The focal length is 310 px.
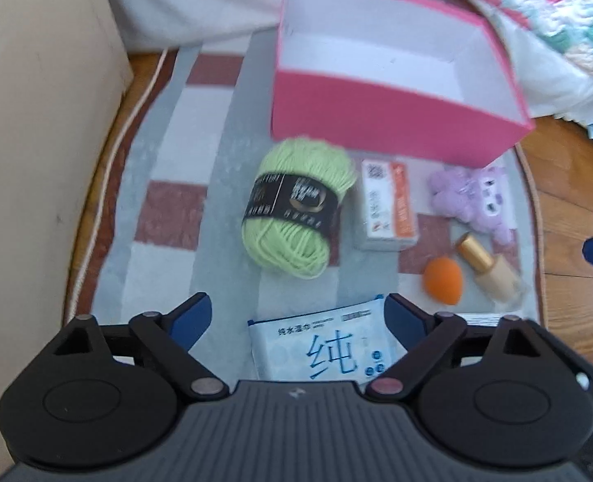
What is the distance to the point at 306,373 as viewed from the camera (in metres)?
0.234

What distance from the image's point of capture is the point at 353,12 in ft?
1.036

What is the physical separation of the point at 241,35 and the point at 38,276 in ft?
1.269

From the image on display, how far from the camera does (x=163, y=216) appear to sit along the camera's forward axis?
0.274 metres

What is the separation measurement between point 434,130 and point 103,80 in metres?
0.354

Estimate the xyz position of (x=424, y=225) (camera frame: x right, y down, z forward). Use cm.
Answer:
(13.6, -1.5, 30.6)

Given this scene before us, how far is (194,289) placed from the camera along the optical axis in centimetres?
26.0

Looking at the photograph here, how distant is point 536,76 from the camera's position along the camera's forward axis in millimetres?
314

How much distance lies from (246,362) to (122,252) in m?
0.154

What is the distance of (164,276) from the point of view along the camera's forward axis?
10.19 inches

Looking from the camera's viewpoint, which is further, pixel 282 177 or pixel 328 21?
pixel 328 21

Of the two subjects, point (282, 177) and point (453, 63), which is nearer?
point (282, 177)

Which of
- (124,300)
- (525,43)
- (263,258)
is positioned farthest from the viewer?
(525,43)

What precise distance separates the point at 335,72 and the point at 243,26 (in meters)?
0.145

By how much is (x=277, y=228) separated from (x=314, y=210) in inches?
1.20

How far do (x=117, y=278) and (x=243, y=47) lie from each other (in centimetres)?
32.5

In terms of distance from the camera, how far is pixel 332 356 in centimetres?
24.0

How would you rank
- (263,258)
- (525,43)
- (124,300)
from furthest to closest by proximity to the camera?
1. (525,43)
2. (124,300)
3. (263,258)

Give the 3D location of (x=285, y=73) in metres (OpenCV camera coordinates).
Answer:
(-0.008, -0.131, 0.216)

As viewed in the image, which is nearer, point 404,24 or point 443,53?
point 404,24

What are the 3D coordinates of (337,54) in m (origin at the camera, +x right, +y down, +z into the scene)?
(0.057, -0.252, 0.358)

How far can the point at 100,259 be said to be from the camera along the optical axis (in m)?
0.254

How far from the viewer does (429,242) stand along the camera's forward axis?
0.989ft
